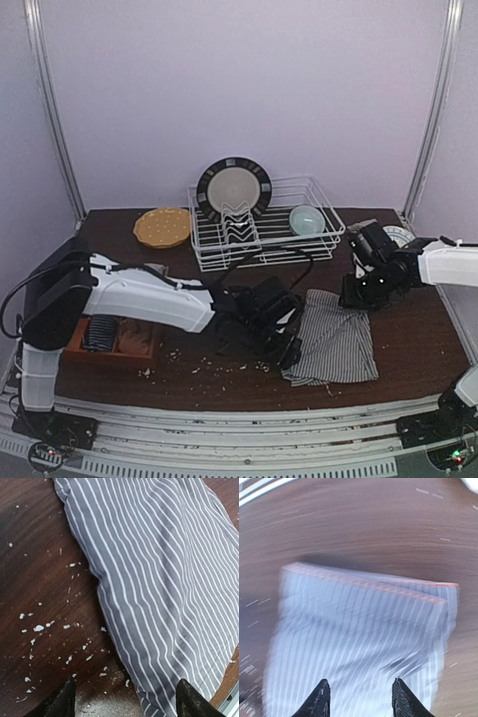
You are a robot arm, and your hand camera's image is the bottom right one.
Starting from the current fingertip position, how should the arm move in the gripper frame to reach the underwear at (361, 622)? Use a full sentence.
Relative to the jaws and in their own frame, the underwear at (361, 622) is 0.1 cm right, 0.7 cm up and 6.4 cm forward.
